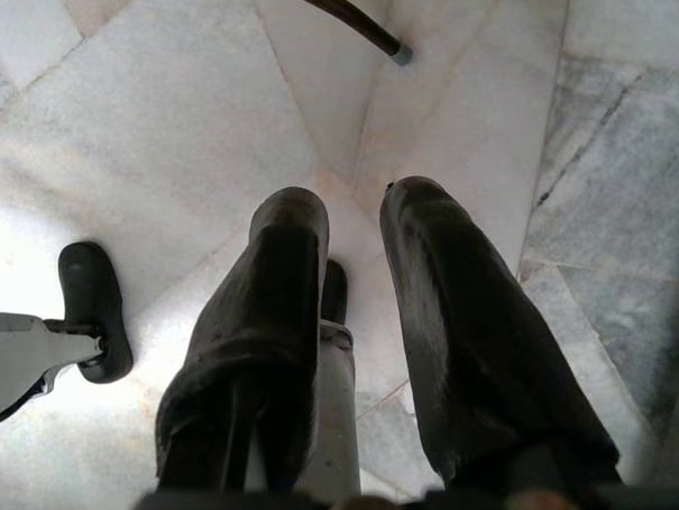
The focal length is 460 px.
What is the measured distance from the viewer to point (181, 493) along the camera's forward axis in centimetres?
6.1

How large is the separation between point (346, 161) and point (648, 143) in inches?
17.31

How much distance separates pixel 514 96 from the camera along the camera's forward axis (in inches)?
25.05

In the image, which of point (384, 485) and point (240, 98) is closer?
point (240, 98)

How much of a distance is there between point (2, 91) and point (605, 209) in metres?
0.858

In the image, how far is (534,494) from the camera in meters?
0.072

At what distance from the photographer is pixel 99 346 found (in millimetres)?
596

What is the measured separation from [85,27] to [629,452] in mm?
1003

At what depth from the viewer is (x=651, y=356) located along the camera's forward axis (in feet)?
2.263

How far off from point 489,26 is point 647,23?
0.748 feet

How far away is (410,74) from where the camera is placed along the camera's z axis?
0.625m

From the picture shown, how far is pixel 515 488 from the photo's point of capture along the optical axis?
0.075 m

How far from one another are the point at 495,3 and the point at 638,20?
0.681 ft

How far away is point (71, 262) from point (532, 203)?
2.101 feet

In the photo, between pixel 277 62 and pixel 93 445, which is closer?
pixel 277 62

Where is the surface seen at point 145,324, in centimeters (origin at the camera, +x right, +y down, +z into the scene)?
(-27.4, 9.7, 64.6)

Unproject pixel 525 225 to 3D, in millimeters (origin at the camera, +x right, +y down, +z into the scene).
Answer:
(267, -42, 656)

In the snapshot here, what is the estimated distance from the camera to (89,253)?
2.020 feet

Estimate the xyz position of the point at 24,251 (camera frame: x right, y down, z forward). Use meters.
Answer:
(-0.437, -0.005, 0.632)

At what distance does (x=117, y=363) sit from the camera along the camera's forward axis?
2.050 ft

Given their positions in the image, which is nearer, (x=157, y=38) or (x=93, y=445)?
(x=157, y=38)
